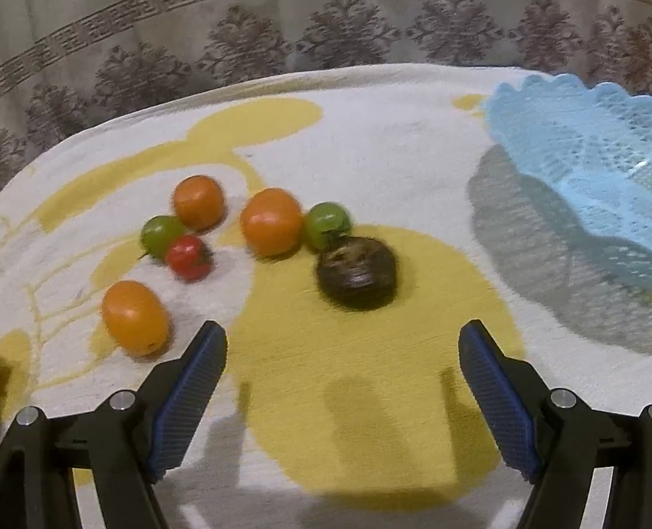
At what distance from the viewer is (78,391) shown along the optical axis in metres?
0.16

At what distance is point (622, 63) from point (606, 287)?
42.7cm

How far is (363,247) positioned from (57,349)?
0.648 ft

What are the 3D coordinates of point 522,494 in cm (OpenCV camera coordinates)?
(6.9, 8.6, 9.9)

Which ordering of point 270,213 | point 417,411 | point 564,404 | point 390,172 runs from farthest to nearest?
point 390,172, point 270,213, point 417,411, point 564,404

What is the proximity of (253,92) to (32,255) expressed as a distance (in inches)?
12.48

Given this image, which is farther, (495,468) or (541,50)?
(541,50)

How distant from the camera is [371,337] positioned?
0.540 ft

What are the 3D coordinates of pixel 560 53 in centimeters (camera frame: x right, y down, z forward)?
(37.0, -32.4, 41.3)

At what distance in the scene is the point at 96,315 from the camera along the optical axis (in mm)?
198

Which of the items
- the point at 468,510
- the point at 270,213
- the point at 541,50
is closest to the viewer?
the point at 468,510

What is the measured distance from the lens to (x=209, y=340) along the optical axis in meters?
0.10

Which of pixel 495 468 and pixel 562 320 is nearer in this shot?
pixel 495 468

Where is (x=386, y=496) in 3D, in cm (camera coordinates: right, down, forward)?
(2.1, 8.6, 11.4)

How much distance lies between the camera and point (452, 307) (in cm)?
16.5

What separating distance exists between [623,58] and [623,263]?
1.725 feet

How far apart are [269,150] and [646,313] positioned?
297 mm

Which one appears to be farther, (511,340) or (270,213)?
(270,213)

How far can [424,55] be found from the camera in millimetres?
459

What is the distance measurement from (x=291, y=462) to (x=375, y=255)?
0.334ft

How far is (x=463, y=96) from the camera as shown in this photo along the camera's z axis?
30.3cm

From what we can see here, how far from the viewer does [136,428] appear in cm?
7.0

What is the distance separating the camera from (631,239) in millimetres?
93
